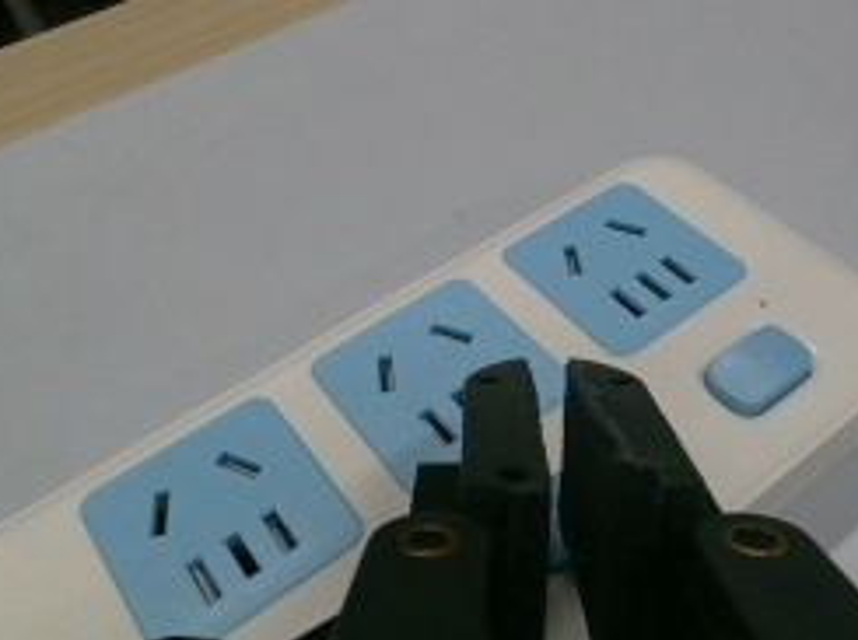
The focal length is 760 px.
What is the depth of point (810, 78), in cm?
21.9
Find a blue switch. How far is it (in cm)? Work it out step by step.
Location: (761, 368)
Edges: (737, 340), (780, 399)
Size in the image = sqrt((780 - 737)**2 + (399 - 340)**2) = 73 px
True size ~ 1.3 cm
Distance = focal length * true size / size in the image = 760 * 1.3 / 73 = 13.5 cm
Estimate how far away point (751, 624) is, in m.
0.064
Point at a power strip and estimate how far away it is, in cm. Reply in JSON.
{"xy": [330, 351], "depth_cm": 13.2}
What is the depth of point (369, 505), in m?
0.115
